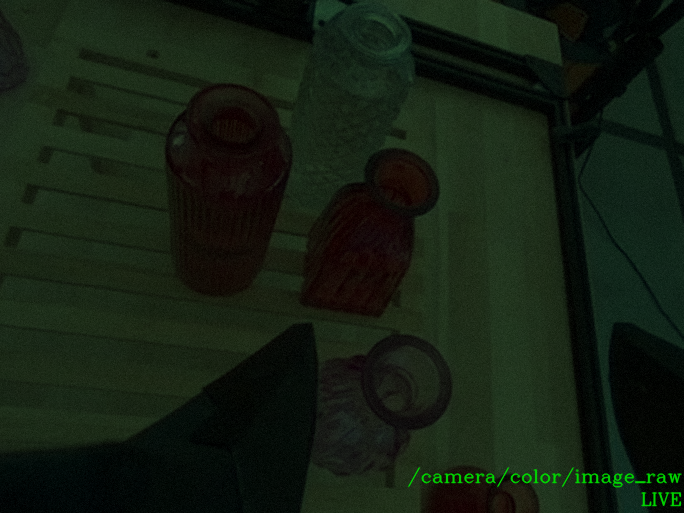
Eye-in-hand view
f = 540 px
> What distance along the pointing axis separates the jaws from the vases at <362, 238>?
Still 171 mm.
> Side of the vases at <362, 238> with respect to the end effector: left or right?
Left for the vases at <362, 238>.
